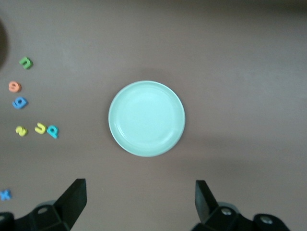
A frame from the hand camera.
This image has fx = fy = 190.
jaw tip to the green plate located at x=146, y=118 distance - 13.6 inches
